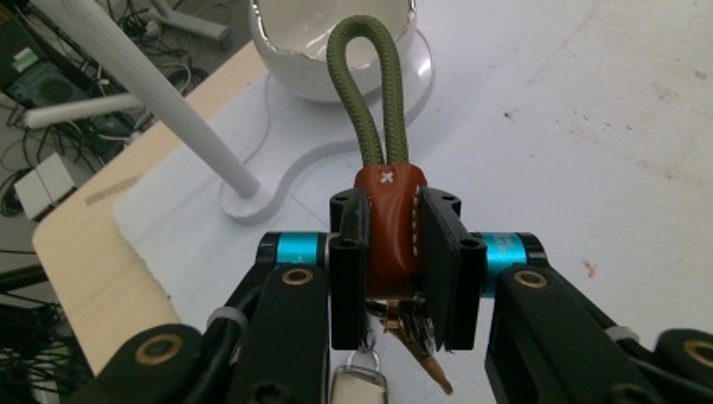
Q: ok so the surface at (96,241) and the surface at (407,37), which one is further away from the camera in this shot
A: surface at (96,241)
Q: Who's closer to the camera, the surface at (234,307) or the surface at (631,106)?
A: surface at (234,307)
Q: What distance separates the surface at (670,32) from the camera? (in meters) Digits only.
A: 0.305
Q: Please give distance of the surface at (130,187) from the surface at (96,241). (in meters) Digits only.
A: 0.065
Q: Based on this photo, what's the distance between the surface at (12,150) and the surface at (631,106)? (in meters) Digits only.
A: 2.140
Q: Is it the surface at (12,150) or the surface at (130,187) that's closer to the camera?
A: surface at (130,187)
